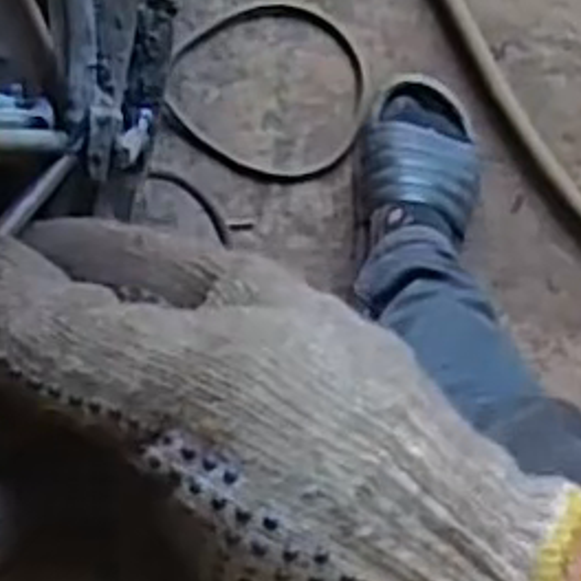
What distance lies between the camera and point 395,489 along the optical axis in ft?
0.753

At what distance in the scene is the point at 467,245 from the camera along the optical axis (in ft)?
3.838

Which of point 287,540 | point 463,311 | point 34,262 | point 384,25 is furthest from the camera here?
point 384,25

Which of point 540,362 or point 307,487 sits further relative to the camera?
point 540,362

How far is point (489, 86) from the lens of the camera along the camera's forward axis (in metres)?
1.149

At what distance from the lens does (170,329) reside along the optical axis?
0.236 meters

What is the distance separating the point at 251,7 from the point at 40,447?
2.952 ft

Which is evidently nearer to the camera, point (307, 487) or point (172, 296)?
point (307, 487)

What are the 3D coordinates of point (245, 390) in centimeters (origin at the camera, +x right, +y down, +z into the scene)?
(-0.8, 1.8, 22.4)

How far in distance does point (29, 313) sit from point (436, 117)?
92.4 cm

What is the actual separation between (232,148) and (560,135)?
30.1 cm

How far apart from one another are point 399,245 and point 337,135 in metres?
0.137

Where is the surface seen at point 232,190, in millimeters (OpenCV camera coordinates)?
(-53, -91, 1135)

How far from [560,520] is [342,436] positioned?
45 millimetres

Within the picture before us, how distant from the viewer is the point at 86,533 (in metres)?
0.269

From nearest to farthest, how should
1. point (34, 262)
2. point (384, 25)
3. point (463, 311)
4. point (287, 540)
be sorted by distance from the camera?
point (287, 540)
point (34, 262)
point (463, 311)
point (384, 25)

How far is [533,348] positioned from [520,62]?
0.872 ft

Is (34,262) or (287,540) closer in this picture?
(287,540)

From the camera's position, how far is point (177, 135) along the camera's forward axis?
1.109m

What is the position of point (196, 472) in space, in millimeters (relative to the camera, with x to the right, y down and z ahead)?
(-17, 32, 225)

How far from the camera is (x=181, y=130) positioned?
110.7cm

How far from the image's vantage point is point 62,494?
0.260m

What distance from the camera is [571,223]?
3.878ft
